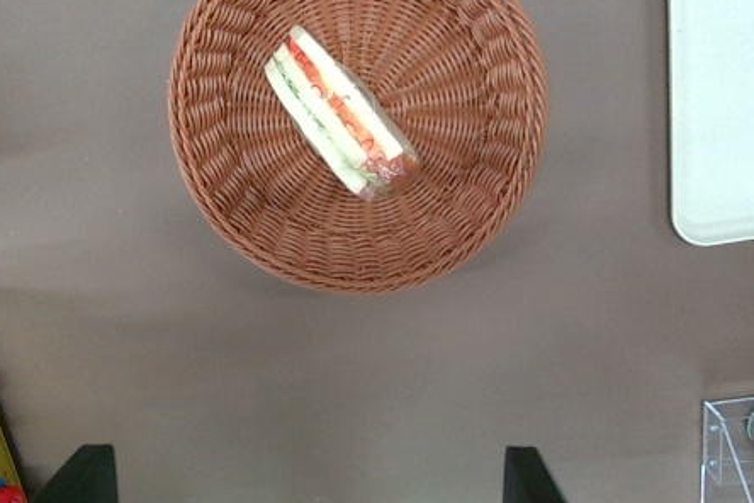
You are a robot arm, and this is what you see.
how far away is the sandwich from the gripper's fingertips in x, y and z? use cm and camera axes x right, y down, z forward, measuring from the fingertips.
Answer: (-0.6, -14.5, 30.3)
